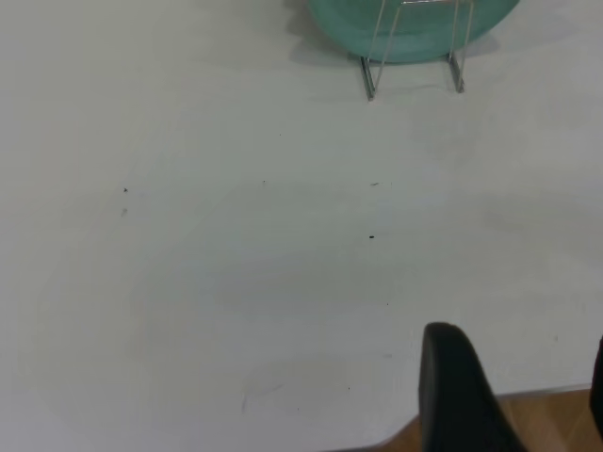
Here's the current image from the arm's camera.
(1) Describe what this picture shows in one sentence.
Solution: A mostly bare, scuffed white surface with a teal-green dish on a thin wire stand at the top, and dark gripper fingers at the lower right near a brown area.
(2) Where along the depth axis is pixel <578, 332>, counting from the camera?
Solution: 0.433 meters, roughly.
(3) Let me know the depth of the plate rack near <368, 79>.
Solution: Close to 0.544 meters.
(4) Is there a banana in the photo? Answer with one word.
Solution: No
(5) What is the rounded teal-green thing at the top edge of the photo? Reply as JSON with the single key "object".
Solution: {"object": "plate"}
